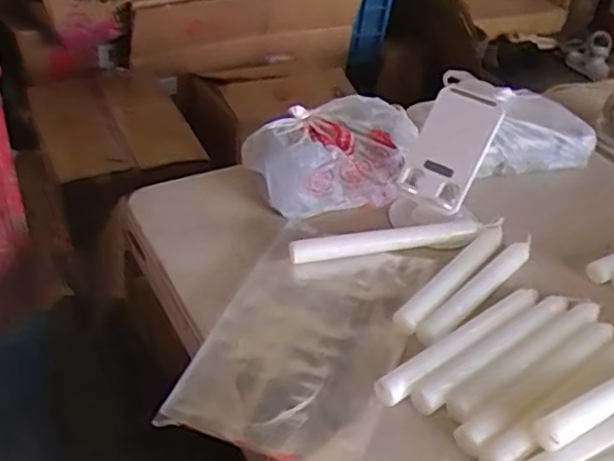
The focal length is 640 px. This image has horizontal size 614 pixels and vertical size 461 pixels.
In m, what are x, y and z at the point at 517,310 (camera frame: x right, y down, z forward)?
(0.190, 0.072, 0.577)

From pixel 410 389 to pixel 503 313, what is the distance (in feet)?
0.424

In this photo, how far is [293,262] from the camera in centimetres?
60.9

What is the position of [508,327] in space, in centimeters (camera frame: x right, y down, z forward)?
(17.4, 8.4, 55.6)

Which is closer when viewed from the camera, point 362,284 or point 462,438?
point 462,438

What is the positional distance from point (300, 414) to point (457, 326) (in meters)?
0.163

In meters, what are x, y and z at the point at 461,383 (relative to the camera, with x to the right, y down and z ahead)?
(0.120, 0.118, 0.498)

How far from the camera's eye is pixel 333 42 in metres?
2.084

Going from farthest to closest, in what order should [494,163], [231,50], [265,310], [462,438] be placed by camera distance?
[231,50], [494,163], [265,310], [462,438]

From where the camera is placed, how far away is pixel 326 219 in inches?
26.72

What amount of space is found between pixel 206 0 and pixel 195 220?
3.790 feet

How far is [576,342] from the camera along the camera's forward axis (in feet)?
1.789

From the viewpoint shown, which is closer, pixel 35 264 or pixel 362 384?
pixel 362 384

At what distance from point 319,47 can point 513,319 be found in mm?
1651

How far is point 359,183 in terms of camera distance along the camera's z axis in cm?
67.3

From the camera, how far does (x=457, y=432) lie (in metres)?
0.472

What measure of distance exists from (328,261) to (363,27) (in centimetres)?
179.3

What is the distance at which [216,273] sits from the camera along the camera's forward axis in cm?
62.0

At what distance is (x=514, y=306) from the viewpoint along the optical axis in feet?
1.907

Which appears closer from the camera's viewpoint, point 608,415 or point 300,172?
point 608,415

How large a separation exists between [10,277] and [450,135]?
487 mm

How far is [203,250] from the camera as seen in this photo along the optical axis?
0.627 m

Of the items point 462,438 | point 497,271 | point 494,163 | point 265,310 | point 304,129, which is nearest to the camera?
point 462,438
